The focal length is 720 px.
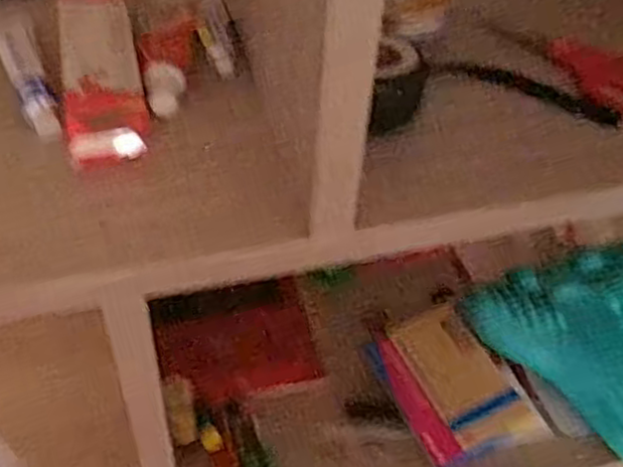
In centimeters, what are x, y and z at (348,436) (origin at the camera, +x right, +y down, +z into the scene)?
(2.8, 16.4, 60.2)

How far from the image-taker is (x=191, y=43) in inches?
16.18

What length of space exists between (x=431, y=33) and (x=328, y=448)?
34.3 cm

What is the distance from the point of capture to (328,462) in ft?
1.94

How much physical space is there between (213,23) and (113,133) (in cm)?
12.7

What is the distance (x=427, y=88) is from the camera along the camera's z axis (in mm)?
437

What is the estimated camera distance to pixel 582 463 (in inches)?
23.89

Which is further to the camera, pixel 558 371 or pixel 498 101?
pixel 558 371

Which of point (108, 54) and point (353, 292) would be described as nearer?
point (108, 54)

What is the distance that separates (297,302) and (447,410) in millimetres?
151

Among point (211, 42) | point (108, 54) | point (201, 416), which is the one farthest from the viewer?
point (201, 416)

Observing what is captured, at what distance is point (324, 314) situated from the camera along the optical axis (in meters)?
0.64

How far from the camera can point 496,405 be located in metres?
0.60

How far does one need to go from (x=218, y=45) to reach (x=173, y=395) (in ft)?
0.83

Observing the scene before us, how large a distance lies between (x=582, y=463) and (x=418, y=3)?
397mm

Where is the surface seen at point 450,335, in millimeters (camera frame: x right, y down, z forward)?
(113, 84, 623)

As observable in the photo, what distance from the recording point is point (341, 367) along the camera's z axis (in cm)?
63.5

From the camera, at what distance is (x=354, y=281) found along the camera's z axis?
0.64m

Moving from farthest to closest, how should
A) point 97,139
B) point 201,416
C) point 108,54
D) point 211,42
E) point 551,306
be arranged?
point 551,306 > point 201,416 > point 211,42 > point 108,54 > point 97,139

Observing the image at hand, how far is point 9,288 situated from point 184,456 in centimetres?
26.4

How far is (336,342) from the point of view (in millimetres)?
638

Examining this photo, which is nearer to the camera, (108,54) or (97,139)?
(97,139)

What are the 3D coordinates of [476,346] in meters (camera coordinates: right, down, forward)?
(0.133, 0.092, 0.618)
